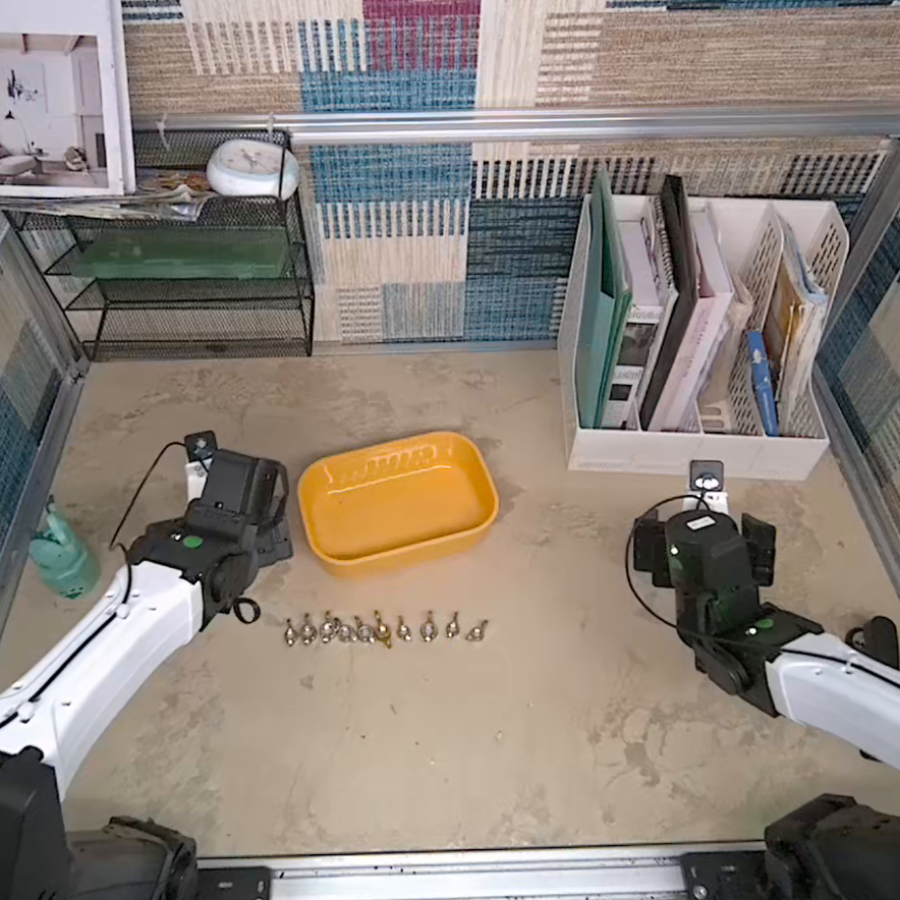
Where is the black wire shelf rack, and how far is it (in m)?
(125, 269), 0.939 m
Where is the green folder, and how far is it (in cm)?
(607, 305), 84.9 cm
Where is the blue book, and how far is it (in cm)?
(763, 375), 96.8 cm
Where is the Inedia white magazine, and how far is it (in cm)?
(41, 83), 79.5 cm
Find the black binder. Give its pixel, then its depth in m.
(672, 189), 0.970 m
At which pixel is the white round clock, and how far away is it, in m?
(235, 165), 0.913 m
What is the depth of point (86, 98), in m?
0.798
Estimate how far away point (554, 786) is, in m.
0.825
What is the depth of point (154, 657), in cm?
54.5
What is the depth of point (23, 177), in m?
0.817
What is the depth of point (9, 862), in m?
0.405
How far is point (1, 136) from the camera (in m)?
0.809
